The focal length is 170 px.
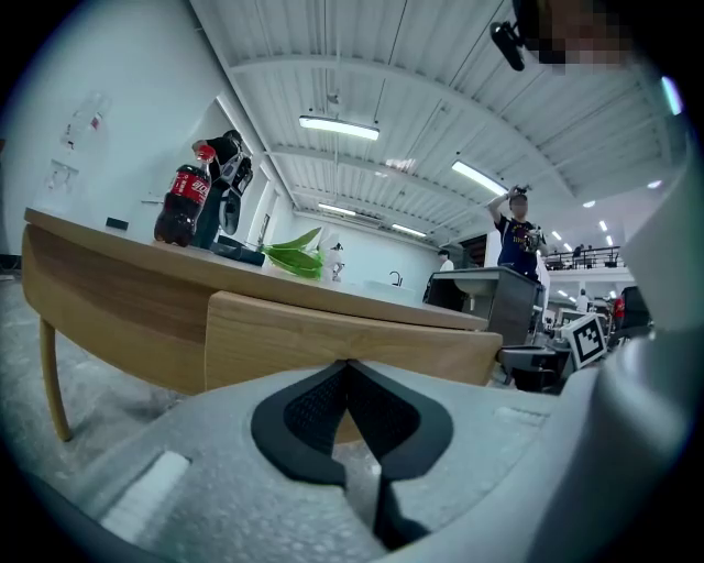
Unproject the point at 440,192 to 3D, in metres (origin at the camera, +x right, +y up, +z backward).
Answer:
(1.961, 1.820, -3.037)

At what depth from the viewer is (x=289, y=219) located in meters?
5.105

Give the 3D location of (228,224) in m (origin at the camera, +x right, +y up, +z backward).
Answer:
(-1.147, 0.515, -1.353)

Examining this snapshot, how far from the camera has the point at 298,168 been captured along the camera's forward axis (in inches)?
142.47

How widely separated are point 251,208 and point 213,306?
4.282 meters

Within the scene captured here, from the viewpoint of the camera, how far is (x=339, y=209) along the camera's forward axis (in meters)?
4.833

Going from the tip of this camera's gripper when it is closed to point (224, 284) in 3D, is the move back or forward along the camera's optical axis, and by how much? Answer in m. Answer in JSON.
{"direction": "back", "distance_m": 0.021}

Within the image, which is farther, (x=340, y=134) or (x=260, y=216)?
(x=260, y=216)

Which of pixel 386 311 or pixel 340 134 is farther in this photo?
pixel 340 134

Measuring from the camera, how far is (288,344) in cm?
10.0

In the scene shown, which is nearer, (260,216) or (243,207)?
(243,207)

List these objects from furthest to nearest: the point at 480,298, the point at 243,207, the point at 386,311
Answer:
the point at 243,207, the point at 480,298, the point at 386,311

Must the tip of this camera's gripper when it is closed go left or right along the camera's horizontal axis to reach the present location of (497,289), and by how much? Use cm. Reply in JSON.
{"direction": "right", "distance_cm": 86.9}

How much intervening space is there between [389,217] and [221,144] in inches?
176.69

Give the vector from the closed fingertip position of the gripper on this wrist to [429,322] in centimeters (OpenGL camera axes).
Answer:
(7.3, 0.9, -4.3)

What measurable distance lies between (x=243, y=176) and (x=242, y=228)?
2239 millimetres

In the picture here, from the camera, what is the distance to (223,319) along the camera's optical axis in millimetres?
88

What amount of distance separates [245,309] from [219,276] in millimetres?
26

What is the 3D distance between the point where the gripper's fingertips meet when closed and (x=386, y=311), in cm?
4.1

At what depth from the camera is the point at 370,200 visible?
4543 mm

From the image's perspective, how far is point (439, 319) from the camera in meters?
0.158

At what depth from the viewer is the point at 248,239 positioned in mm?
3589

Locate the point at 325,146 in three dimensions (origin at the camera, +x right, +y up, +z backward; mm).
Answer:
(-451, 2591, -2748)

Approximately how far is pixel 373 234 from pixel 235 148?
4.364 m

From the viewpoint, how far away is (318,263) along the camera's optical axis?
9.29 inches

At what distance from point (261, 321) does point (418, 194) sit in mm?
4449

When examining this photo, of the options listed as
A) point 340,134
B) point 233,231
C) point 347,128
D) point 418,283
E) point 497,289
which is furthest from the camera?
point 418,283
